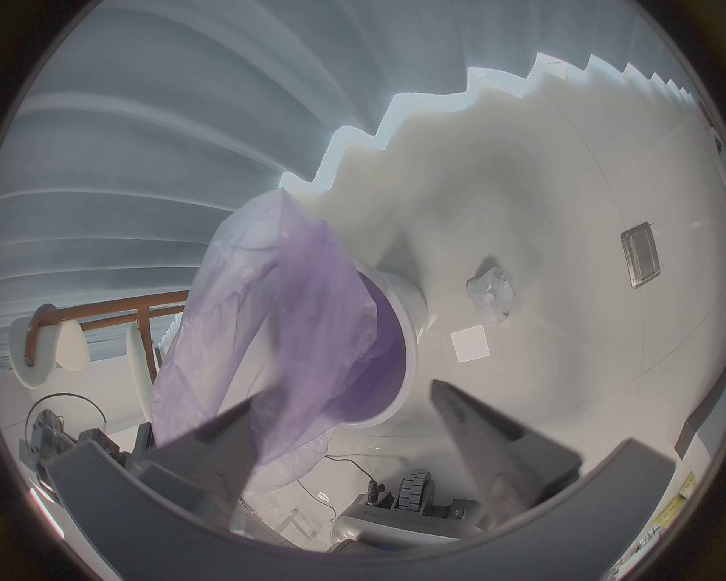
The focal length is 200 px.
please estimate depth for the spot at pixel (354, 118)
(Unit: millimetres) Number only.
342
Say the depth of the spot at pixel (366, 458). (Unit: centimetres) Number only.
50.9
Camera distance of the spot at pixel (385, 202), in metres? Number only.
0.424
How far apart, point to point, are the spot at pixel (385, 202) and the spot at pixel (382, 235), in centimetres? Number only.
7.6
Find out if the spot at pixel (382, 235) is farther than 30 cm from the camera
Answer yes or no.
Yes
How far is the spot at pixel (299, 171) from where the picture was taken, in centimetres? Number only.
41.7
